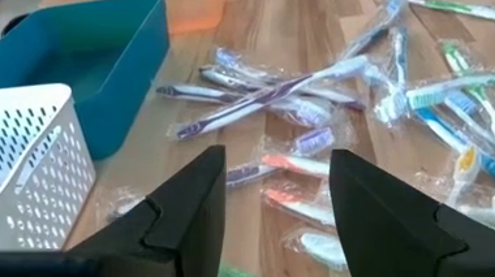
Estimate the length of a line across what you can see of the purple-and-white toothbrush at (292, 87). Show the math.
Real size ≈ 19.6 cm
Opposite edges: (173, 134), (366, 59)
Apparent size = √((366 - 173)² + (134 - 59)²) = 207 px
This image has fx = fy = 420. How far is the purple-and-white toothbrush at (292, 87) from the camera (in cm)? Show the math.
Depth = focal length · real size / apparent size = 420 · 19.6 / 207 = 39.8 cm
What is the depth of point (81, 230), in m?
0.315
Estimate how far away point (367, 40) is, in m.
0.474
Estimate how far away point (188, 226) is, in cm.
6.6
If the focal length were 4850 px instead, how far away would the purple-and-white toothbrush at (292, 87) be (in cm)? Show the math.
Depth = focal length · real size / apparent size = 4850 · 19.6 / 207 = 459.2 cm
